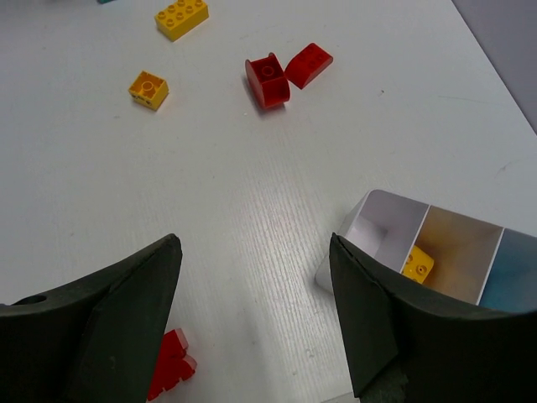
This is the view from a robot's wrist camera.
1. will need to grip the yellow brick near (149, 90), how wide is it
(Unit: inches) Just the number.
1.5
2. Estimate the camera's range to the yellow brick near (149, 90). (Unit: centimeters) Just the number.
37.7
